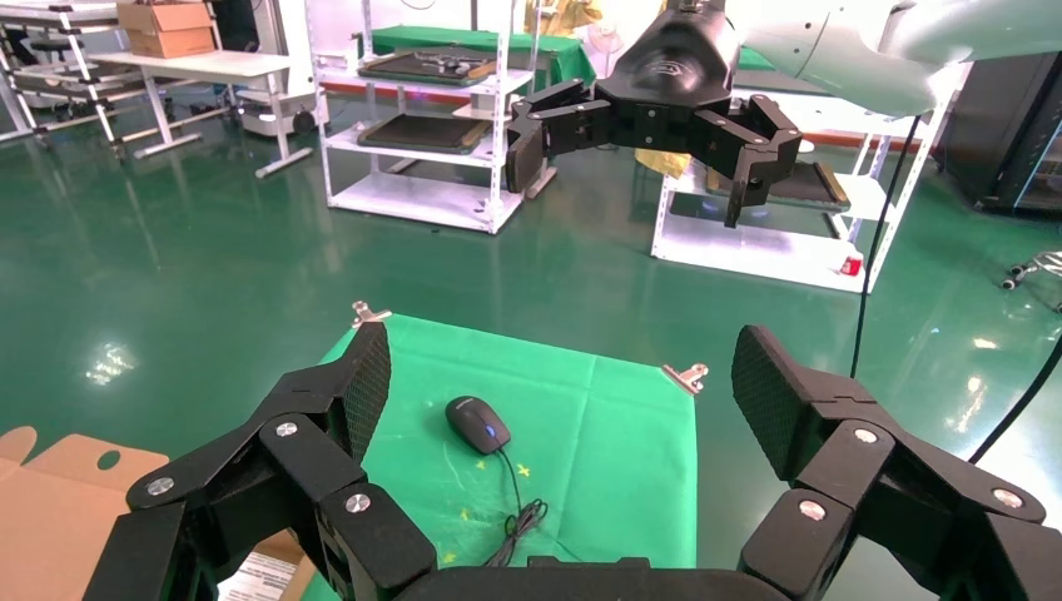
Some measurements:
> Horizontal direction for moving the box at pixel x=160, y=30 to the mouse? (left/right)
Right.
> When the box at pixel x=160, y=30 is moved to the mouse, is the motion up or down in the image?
Down.
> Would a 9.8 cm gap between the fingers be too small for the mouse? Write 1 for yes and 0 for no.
0
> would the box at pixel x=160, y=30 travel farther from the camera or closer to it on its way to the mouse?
Closer.
